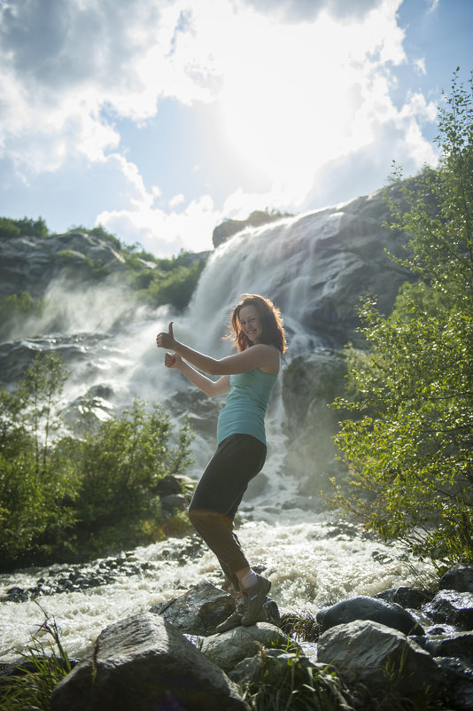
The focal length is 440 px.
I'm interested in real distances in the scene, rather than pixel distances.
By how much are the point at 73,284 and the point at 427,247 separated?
196ft

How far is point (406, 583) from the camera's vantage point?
679 centimetres

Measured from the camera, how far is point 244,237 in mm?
47156

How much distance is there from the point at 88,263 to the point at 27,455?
5755cm

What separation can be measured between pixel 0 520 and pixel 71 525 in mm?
2414

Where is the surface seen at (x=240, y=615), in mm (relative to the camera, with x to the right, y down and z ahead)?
(34, 2235, 3822)

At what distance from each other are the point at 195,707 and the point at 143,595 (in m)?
6.60

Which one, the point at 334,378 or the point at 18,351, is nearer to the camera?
the point at 334,378

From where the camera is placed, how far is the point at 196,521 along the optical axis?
3.56 meters

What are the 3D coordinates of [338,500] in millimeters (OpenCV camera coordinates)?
(1981, 2804, 8609)

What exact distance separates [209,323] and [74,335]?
13.1 meters

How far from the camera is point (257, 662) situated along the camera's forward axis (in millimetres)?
2900

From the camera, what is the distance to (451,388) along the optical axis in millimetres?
6410

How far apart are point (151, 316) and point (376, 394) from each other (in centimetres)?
4878

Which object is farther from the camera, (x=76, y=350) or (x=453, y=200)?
(x=76, y=350)

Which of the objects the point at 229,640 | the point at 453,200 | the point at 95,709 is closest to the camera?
the point at 95,709

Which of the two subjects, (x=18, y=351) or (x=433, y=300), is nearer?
(x=433, y=300)

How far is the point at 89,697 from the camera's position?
2215 millimetres

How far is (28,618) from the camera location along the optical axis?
23.1 feet

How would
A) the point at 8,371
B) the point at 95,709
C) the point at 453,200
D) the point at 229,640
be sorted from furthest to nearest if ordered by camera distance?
the point at 8,371 → the point at 453,200 → the point at 229,640 → the point at 95,709

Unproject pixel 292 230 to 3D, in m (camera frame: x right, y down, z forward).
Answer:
(5.25, -11.63, 41.53)

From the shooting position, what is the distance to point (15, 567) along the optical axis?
1063 cm

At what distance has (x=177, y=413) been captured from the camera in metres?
32.1
